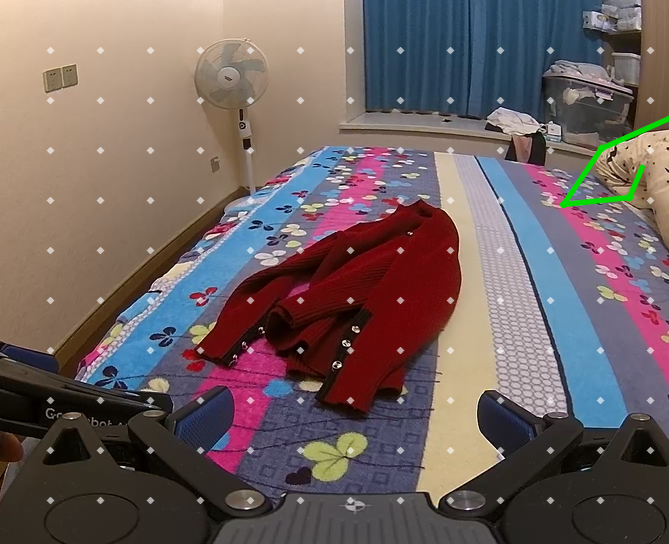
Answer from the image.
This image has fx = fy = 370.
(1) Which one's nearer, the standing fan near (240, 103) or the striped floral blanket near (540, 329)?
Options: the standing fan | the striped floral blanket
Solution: the striped floral blanket
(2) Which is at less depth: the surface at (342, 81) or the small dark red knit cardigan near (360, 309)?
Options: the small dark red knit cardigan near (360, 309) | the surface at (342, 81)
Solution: the small dark red knit cardigan near (360, 309)
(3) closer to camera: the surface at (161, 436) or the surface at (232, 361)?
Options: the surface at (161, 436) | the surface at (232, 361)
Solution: the surface at (161, 436)
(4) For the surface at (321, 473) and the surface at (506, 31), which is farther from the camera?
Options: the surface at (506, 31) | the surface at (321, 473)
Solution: the surface at (506, 31)
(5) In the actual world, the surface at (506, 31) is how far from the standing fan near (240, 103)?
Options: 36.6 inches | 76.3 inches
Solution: 76.3 inches
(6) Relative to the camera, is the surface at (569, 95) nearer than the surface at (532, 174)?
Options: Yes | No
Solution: No
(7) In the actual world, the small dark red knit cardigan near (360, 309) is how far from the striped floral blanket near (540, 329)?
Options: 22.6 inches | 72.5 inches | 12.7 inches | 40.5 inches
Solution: 12.7 inches
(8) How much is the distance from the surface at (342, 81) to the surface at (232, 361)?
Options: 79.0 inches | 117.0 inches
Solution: 79.0 inches
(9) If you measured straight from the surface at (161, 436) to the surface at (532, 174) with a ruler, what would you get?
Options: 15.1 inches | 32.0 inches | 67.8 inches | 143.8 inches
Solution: 67.8 inches
